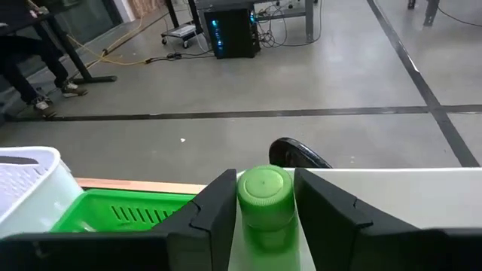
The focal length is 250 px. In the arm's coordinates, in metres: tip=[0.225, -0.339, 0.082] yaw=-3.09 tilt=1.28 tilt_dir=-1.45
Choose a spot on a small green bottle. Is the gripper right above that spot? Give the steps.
Small green bottle: at (263, 197)
Where the gripper would land: (269, 176)
Gap right in the image ≈ -0.002 m
Gap up in the image ≈ -0.016 m
Image right, in the arm's axes = (cos(yaw), sin(yaw)) = (cos(-3.09), sin(-3.09)) = (-0.999, -0.052)
Image up, in the arm's axes = (-sin(yaw), cos(yaw)) = (0.052, -0.999)
Move = gap right * image right + gap up * image up = -0.002 * (-0.999, -0.052) + (-0.016) * (0.052, -0.999) = (0.001, 0.016) m
Target = tip + move = (0.225, -0.339) + (0.001, 0.016) = (0.226, -0.323) m
Distance to move = sqrt(0.001^2 + 0.016^2) = 0.016 m
Lined up (within 0.02 m)? 0.016 < 0.02, so yes
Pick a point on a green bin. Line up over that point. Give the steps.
Green bin: at (120, 211)
Where the gripper would land: (269, 176)
Gap right in the image ≈ -0.113 m
Gap up in the image ≈ 0.030 m, after correcting for the viewing angle (in raw pixels, the point is below the landing spot)
Image right, in the arm's axes = (cos(yaw), sin(yaw)) = (cos(-3.09), sin(-3.09)) = (-0.999, -0.052)
Image up, in the arm's axes = (-sin(yaw), cos(yaw)) = (0.052, -0.999)
Move = gap right * image right + gap up * image up = -0.113 * (-0.999, -0.052) + 0.030 * (0.052, -0.999) = (0.114, -0.024) m
Target = tip + move = (0.225, -0.339) + (0.114, -0.024) = (0.339, -0.363) m
Distance to move = sqrt(0.114^2 + (-0.024)^2) = 0.116 m
Lined up before moving (within 0.02 m)? 0.116 >= 0.02, so no
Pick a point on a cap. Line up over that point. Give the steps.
Cap: at (263, 225)
Where the gripper would land: (269, 176)
Gap right in the image ≈ -0.004 m
Gap up in the image ≈ -0.021 m
Image right, in the arm's axes = (cos(yaw), sin(yaw)) = (cos(-3.09), sin(-3.09)) = (-0.999, -0.052)
Image up, in the arm's axes = (-sin(yaw), cos(yaw)) = (0.052, -0.999)
Move = gap right * image right + gap up * image up = -0.004 * (-0.999, -0.052) + (-0.021) * (0.052, -0.999) = (0.003, 0.021) m
Target = tip + move = (0.225, -0.339) + (0.003, 0.021) = (0.228, -0.318) m
Distance to move = sqrt(0.003^2 + 0.021^2) = 0.021 m
Lined up before moving (within 0.02 m)? 0.021 >= 0.02, so no
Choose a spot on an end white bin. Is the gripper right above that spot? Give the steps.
End white bin: at (38, 196)
Where the gripper would land: (269, 176)
Gap right in the image ≈ -0.137 m
Gap up in the image ≈ 0.016 m, after correcting for the viewing angle (in raw pixels, the point is below the landing spot)
Image right, in the arm's axes = (cos(yaw), sin(yaw)) = (cos(-3.09), sin(-3.09)) = (-0.999, -0.052)
Image up, in the arm's axes = (-sin(yaw), cos(yaw)) = (0.052, -0.999)
Move = gap right * image right + gap up * image up = -0.137 * (-0.999, -0.052) + 0.016 * (0.052, -0.999) = (0.138, -0.009) m
Target = tip + move = (0.225, -0.339) + (0.138, -0.009) = (0.363, -0.348) m
Distance to move = sqrt(0.138^2 + (-0.009)^2) = 0.138 m
Lined up (within 0.02 m)? 0.138 >= 0.02, so no
